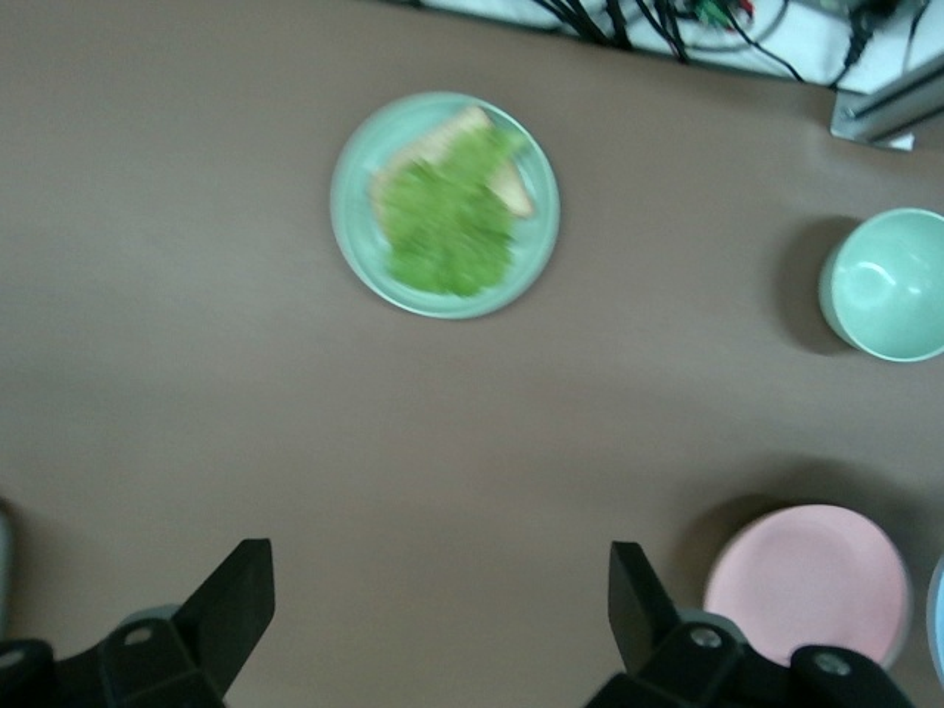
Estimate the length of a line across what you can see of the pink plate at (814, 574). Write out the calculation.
True size: about 18.2 cm
Edge pixels: (708, 583), (909, 586)
Apparent size = sqrt((909 - 708)^2 + (586 - 583)^2) = 201 px
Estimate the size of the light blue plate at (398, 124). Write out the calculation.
True size: about 20.6 cm
Edge pixels: (331, 205), (558, 205)
Apparent size = 558 - 331 = 227 px
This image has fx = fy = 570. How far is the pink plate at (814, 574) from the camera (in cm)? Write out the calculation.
Depth = focal length * true size / apparent size = 570 * 18.2 / 201 = 51.6 cm
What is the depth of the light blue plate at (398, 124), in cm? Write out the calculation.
Depth = focal length * true size / apparent size = 570 * 20.6 / 227 = 51.7 cm
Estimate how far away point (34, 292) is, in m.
0.531
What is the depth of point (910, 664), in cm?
56.9
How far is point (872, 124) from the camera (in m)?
0.511
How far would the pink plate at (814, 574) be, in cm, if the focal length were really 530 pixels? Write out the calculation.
Depth = focal length * true size / apparent size = 530 * 18.2 / 201 = 48.0 cm
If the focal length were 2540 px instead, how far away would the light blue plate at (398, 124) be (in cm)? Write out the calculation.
Depth = focal length * true size / apparent size = 2540 * 20.6 / 227 = 230.5 cm
